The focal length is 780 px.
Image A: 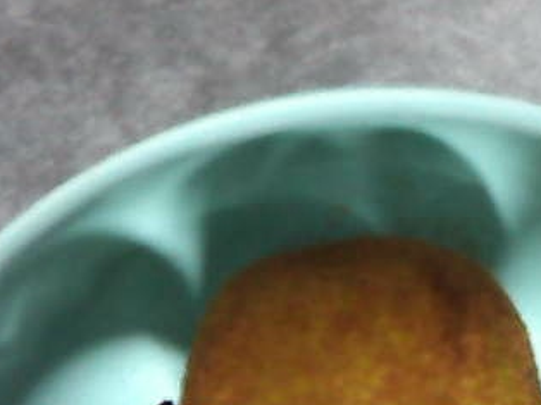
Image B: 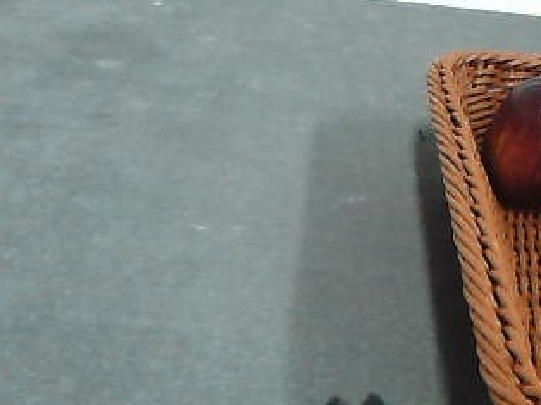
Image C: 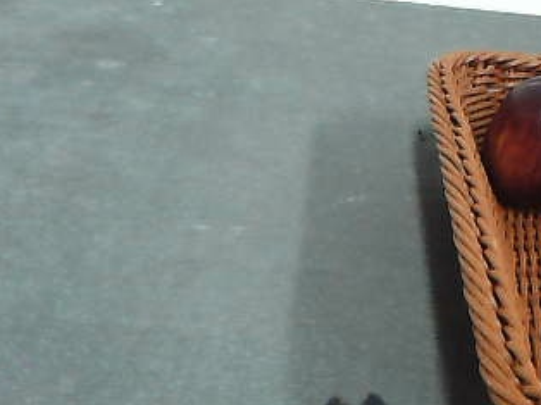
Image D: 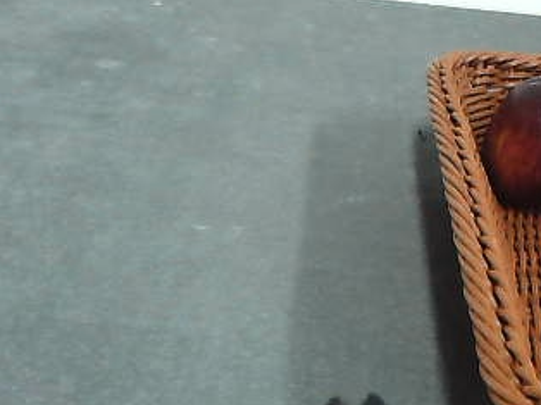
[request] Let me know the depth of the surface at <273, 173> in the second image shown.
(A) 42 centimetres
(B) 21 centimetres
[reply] A
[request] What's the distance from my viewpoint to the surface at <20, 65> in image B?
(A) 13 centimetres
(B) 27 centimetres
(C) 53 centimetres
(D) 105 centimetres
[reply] C
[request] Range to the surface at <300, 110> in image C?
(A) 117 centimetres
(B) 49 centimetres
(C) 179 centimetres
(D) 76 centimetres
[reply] B
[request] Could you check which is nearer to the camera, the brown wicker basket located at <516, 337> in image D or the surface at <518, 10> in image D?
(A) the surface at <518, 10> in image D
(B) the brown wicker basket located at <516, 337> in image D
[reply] B
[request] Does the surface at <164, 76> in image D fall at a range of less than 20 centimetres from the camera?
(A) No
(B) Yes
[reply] A
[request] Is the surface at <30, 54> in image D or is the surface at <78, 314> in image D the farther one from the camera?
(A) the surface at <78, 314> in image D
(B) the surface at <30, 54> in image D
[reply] B
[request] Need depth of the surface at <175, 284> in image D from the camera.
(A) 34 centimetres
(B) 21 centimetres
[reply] A
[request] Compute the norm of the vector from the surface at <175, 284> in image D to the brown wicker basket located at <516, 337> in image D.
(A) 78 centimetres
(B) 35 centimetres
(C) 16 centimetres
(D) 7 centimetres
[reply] C
